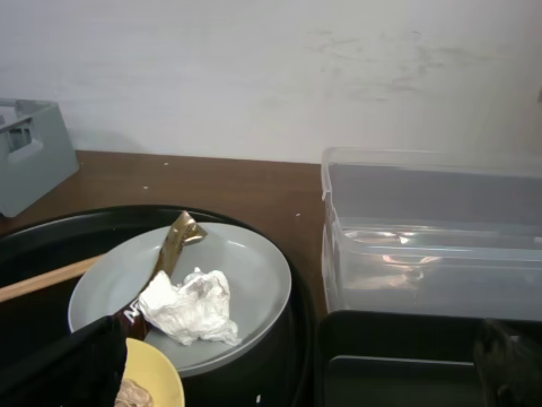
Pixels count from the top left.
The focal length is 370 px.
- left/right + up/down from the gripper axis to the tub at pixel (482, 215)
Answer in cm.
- Right 22.1 cm, down 12.7 cm
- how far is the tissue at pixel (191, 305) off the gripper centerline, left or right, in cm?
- Left 9.0 cm
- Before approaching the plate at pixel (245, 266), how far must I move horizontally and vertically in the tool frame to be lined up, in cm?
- Left 5.5 cm, down 14.2 cm
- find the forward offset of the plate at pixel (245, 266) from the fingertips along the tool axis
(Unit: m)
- 0.239 m
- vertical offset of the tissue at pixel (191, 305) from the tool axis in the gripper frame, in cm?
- Down 13.4 cm
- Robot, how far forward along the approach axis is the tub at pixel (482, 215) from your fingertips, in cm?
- 32.5 cm
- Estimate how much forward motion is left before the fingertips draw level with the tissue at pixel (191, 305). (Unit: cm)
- 17.0 cm
